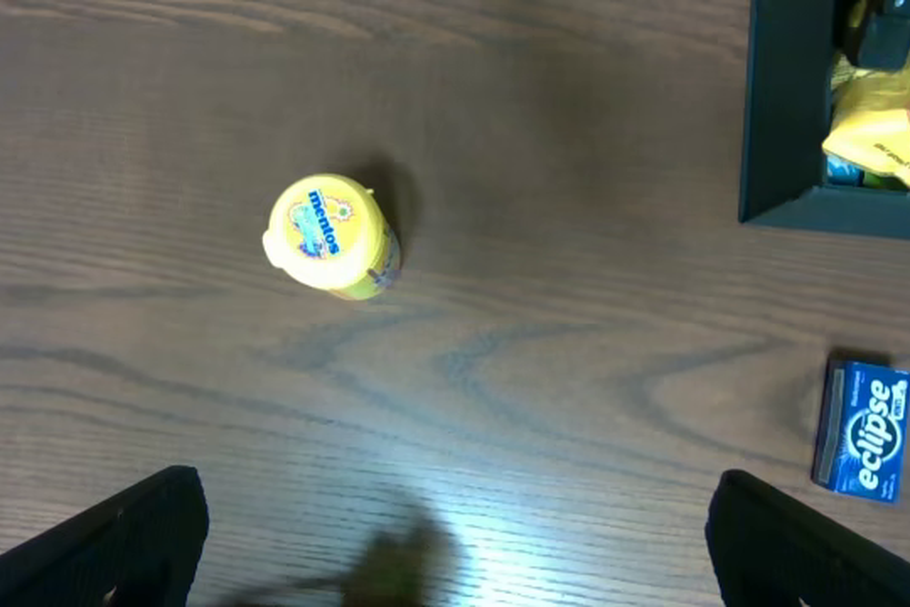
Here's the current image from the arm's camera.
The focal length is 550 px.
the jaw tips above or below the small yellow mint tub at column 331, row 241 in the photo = Below
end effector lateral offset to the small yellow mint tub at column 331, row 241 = Left: 5.7 centimetres
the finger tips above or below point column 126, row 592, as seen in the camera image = Above
